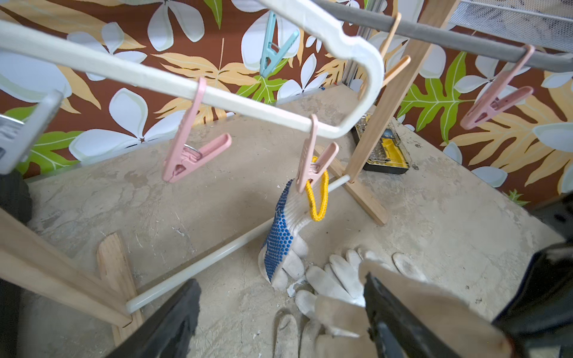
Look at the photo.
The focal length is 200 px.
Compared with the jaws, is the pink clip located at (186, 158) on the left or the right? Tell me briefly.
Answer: The lateral correction needed for the pink clip located at (186, 158) is to the left.
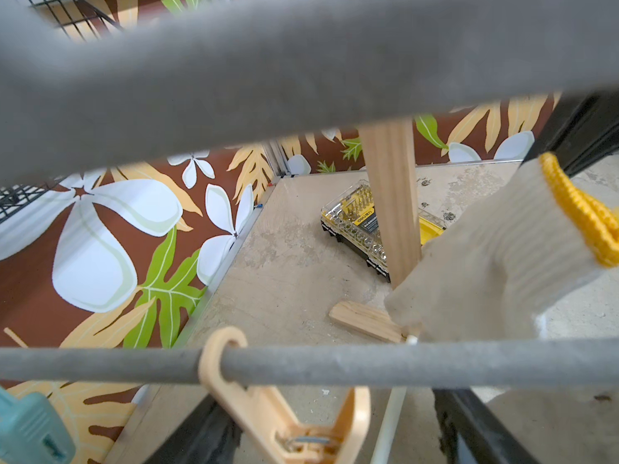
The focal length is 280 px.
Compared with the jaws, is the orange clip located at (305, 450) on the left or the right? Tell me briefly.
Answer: The lateral correction needed for the orange clip located at (305, 450) is to the left.
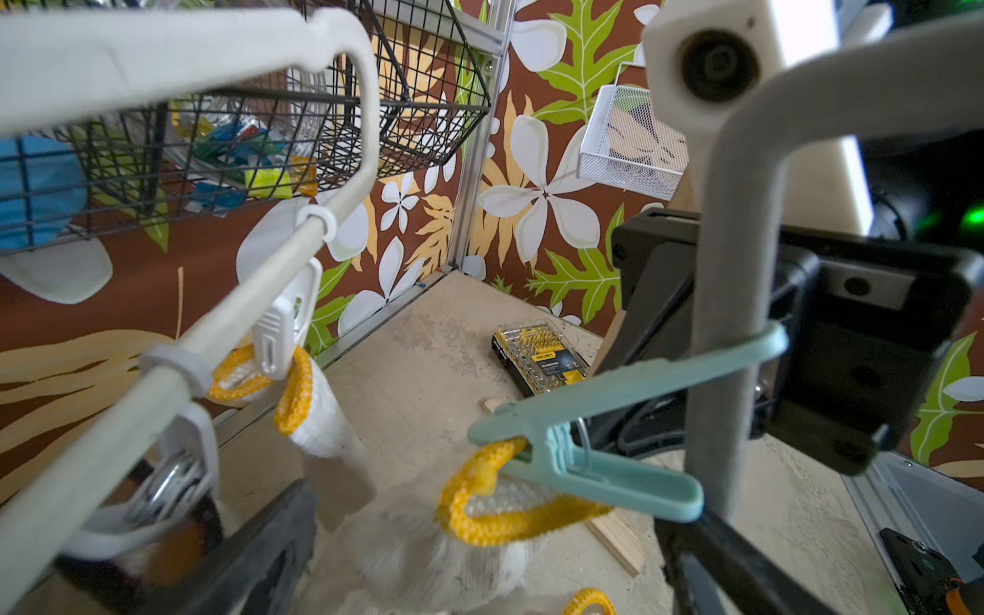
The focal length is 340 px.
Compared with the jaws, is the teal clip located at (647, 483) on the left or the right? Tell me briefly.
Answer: The lateral correction needed for the teal clip located at (647, 483) is to the right.
